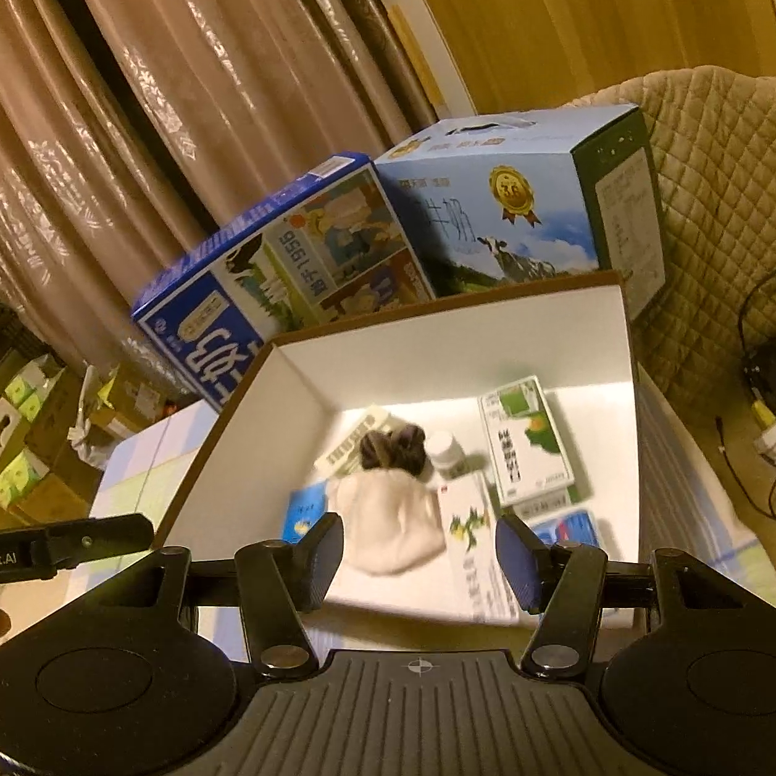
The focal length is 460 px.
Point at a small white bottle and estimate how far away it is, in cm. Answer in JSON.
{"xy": [447, 455], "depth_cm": 36.1}
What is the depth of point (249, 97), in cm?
103.8
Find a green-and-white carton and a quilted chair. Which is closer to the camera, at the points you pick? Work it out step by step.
Green-and-white carton: at (525, 442), depth ≈ 34.8 cm
Quilted chair: at (728, 220), depth ≈ 48.7 cm
Compare the depths: 34.8 < 48.7
Closer: green-and-white carton
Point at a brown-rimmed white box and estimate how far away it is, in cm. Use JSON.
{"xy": [439, 363], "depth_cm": 42.1}
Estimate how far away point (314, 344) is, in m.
0.445
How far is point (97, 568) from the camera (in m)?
0.517
